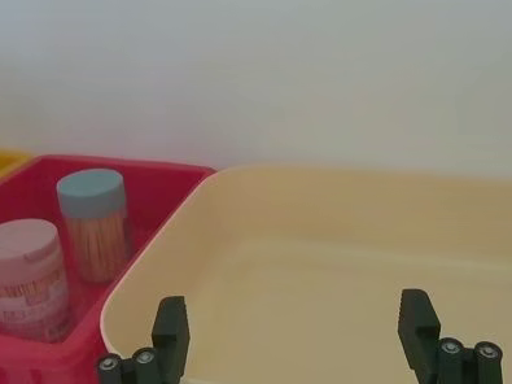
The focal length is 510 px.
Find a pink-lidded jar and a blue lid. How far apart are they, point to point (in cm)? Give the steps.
Pink-lidded jar: at (17, 254), depth ~ 30.2 cm
Blue lid: at (92, 193), depth ~ 37.7 cm
Gap in the image plane ~ 4.1 cm
Depth gap = 37.7 - 30.2 = 7.5 cm
Distance = sqrt(gap in the image plane**2 + depth gap**2) = sqrt(4.1**2 + 7.5**2) = 8.5 cm
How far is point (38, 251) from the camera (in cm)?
30.8
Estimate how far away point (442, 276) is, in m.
0.422
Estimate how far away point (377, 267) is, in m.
0.434
